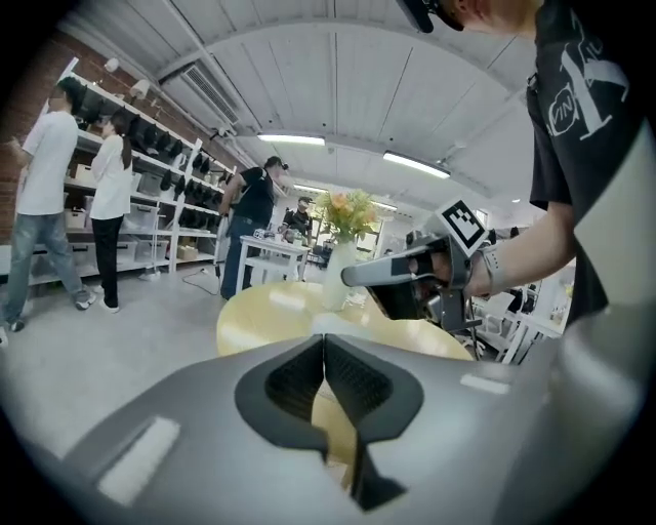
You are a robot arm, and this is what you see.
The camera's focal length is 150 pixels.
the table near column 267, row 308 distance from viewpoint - 13.7 inches.
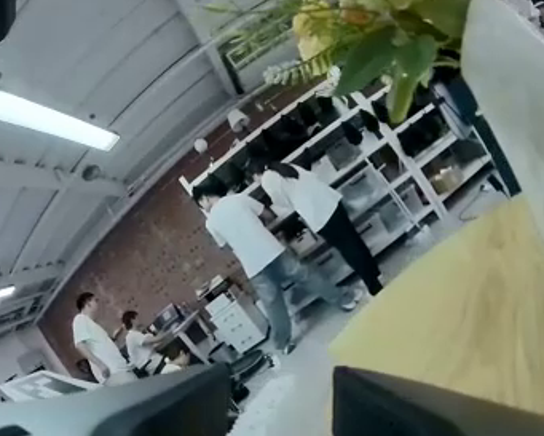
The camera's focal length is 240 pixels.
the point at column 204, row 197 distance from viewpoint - 91.2 inches.
